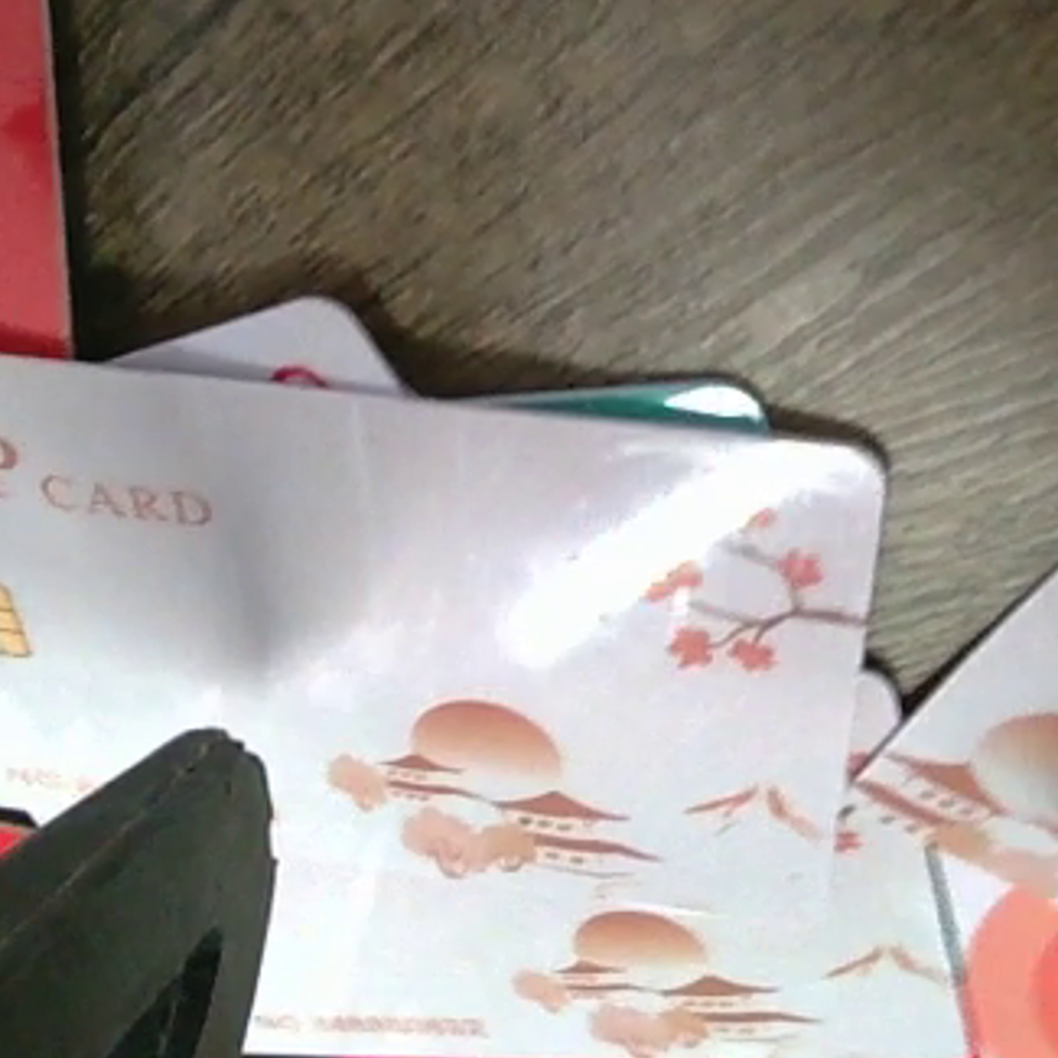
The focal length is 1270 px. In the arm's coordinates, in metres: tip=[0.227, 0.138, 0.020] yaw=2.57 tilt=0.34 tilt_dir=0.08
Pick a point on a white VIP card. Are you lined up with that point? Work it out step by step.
White VIP card: pixel (509, 642)
Spot straight below the gripper: (700, 743)
Gap right in the image ~ -0.015 m
Gap up in the image ~ 0.008 m
Image right, in the arm's axes = (cos(yaw), sin(yaw)) = (cos(2.57), sin(2.57)) = (-0.841, 0.541)
Image up, in the arm's axes = (-sin(yaw), cos(yaw)) = (-0.541, -0.841)
Move = gap right * image right + gap up * image up = -0.015 * (-0.841, 0.541) + 0.008 * (-0.541, -0.841) = (0.008, -0.015) m
New position = tip + move = (0.227, 0.138) + (0.008, -0.015) = (0.235, 0.123) m
Distance to move = sqrt(0.008**2 + (-0.015)**2) = 0.017 m
Lined up (within 0.02 m)? 0.017 < 0.02, so yes
